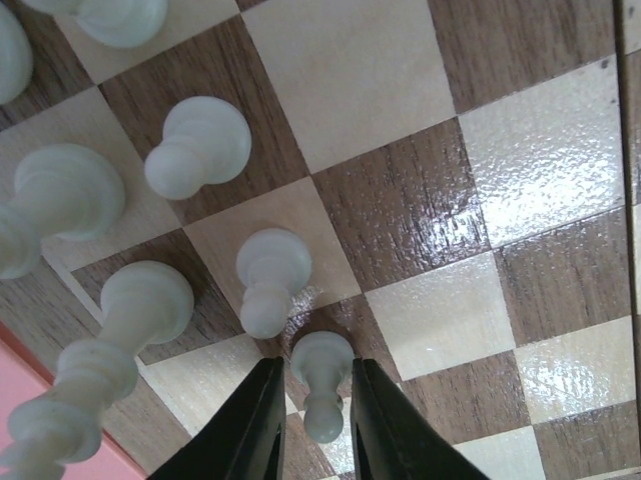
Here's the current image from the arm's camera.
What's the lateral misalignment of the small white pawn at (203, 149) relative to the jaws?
18 mm to the left.
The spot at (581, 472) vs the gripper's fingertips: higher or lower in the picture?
Lower.
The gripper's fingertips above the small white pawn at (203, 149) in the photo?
No.
